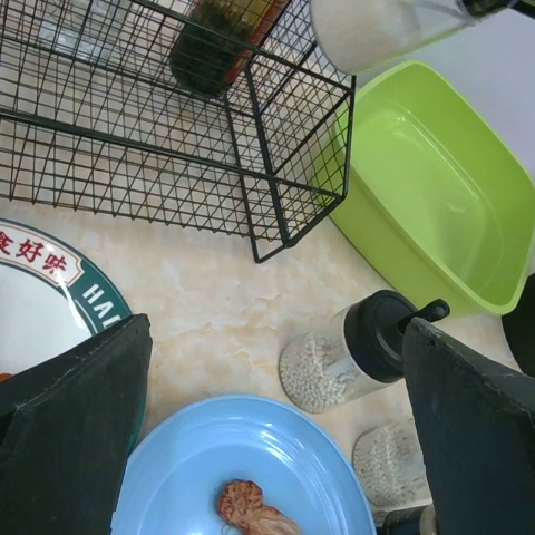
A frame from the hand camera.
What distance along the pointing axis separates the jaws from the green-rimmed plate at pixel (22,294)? about 4.1 inches
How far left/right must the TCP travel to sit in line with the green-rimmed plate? 6.3 inches to the left
